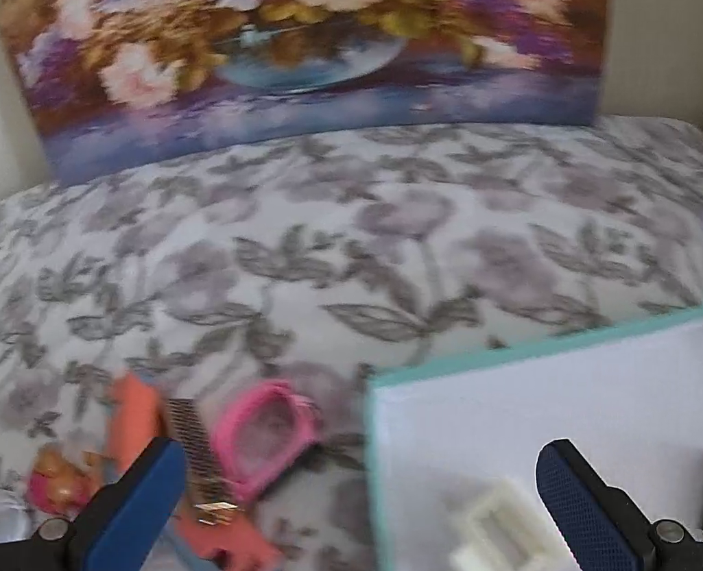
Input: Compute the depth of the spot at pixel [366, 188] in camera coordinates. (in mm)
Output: About 324 millimeters.
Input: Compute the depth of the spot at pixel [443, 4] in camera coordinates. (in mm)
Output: About 294 millimeters.
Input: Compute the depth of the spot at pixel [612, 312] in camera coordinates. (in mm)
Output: About 239 millimeters.
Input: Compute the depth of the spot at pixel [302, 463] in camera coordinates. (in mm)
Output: About 206 millimeters.
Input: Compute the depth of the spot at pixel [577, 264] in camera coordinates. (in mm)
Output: About 264 millimeters.
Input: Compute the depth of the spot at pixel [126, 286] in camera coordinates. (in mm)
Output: About 295 millimeters.
